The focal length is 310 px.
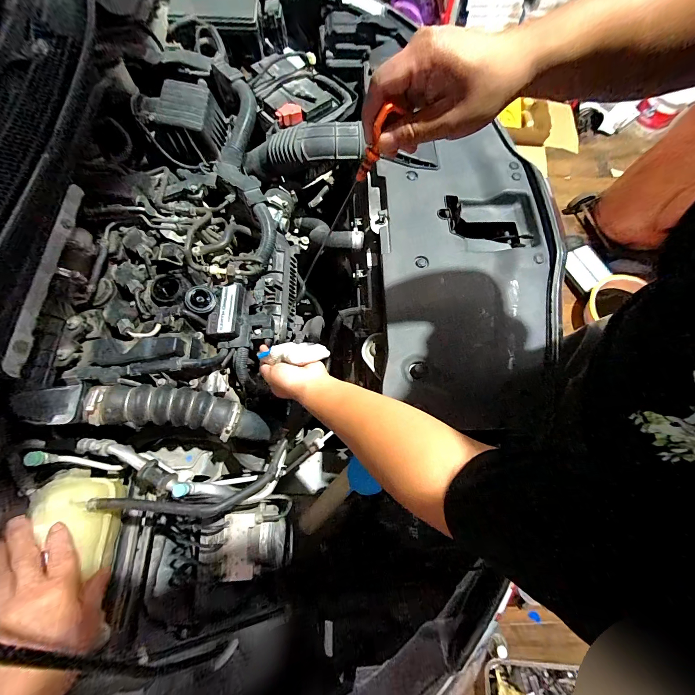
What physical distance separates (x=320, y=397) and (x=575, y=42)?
39.8 cm

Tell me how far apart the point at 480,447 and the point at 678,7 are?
1.207ft

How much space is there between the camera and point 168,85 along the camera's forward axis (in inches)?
24.66

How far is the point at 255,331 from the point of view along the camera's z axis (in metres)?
0.602

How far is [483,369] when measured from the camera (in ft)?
1.734

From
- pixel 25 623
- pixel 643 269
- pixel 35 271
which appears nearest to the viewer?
pixel 25 623

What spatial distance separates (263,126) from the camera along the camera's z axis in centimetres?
78.2

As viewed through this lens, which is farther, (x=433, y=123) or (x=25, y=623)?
(x=25, y=623)

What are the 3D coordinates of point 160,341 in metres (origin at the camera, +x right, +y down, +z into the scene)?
(-0.314, -0.011, 0.512)

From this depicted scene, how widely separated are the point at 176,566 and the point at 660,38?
85.0 centimetres

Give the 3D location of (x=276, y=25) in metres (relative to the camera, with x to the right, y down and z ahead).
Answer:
(-0.182, -0.832, 0.790)

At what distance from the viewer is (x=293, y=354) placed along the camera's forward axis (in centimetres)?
46.5

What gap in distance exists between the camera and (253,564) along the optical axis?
465mm

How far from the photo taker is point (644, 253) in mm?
1329

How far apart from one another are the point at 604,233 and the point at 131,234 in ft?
5.986

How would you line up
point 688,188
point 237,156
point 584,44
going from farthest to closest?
point 688,188 > point 237,156 > point 584,44

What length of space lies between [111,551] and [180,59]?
955 mm

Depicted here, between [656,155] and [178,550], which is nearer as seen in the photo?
[178,550]

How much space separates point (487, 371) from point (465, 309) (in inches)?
4.78

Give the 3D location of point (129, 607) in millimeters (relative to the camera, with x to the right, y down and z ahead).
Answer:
(-298, 357, 419)

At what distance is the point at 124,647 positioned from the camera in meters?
0.391

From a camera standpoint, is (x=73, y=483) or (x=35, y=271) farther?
(x=35, y=271)

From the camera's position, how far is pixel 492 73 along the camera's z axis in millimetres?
227
